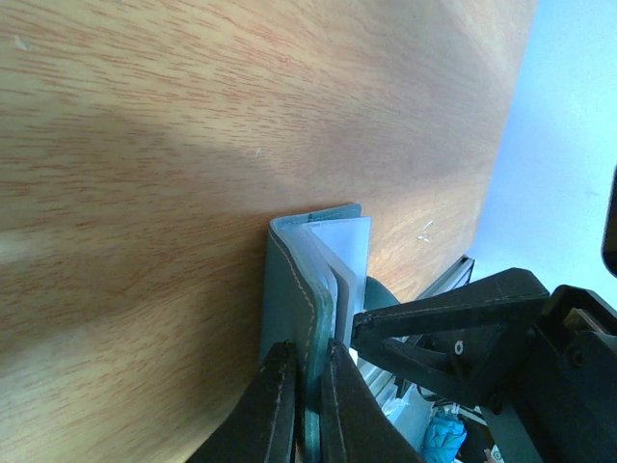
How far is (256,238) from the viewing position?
0.14 meters

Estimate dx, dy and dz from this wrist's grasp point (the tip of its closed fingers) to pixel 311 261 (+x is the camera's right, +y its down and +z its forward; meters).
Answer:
(0.001, -0.024, 0.011)

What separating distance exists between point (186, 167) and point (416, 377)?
0.13 m

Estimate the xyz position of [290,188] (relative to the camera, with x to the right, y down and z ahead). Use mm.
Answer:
(-6, -16, 153)

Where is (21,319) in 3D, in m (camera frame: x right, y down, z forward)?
(-0.061, 0.020, 0.081)

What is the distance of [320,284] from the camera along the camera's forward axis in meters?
0.10

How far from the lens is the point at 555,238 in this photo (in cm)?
65.1

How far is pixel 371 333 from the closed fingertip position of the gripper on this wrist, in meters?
0.06

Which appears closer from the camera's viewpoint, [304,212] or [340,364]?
[340,364]

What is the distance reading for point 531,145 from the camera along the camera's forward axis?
2.117 feet

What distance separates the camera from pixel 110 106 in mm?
85

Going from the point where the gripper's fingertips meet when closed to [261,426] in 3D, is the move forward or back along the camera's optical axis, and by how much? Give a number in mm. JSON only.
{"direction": "back", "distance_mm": 38}

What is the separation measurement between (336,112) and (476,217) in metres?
0.54

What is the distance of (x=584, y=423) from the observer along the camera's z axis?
12.9 centimetres

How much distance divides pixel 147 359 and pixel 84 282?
0.116 feet

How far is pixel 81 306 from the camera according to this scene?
9.1cm

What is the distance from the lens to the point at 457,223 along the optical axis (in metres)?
0.49

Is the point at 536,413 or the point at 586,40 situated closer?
the point at 536,413

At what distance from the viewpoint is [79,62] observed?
77 millimetres

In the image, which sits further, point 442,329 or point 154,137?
point 442,329

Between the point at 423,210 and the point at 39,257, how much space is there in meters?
0.30

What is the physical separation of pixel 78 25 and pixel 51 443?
9.8 cm

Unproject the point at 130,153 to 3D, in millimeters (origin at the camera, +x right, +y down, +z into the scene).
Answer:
(-43, -18, 92)

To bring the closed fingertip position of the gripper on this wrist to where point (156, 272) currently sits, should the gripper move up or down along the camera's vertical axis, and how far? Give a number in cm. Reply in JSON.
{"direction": "up", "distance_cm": 2.1}

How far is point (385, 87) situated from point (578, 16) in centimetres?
60.8

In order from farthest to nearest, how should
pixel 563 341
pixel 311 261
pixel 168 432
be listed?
pixel 563 341, pixel 168 432, pixel 311 261

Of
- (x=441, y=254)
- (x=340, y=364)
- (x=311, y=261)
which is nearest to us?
(x=340, y=364)
